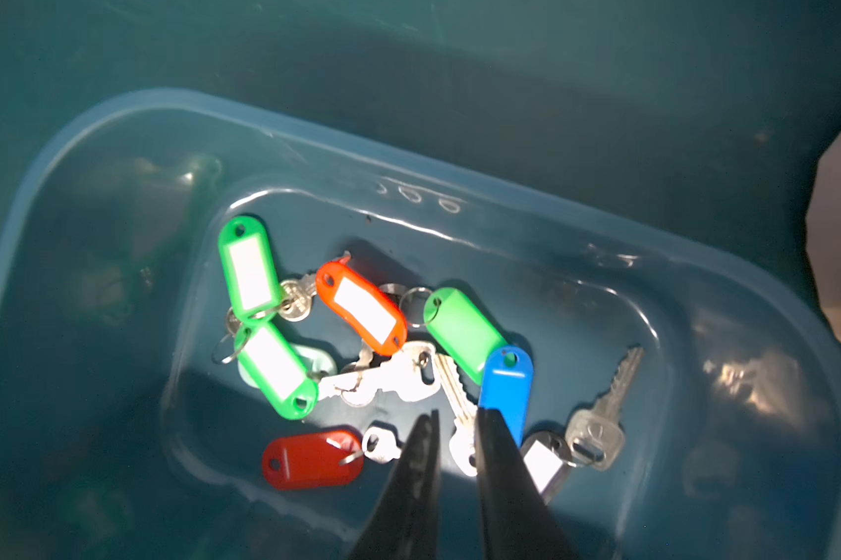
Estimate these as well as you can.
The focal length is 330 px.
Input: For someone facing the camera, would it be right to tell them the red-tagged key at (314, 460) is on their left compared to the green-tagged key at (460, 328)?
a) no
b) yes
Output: a
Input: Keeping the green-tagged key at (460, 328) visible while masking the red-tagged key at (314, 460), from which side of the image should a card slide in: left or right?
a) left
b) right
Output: a
